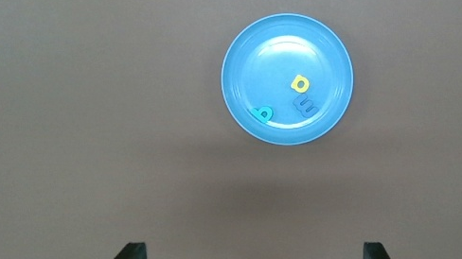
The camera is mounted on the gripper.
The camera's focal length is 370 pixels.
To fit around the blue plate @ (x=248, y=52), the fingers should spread 19.9cm.
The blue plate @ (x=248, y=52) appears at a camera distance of 56.0cm.
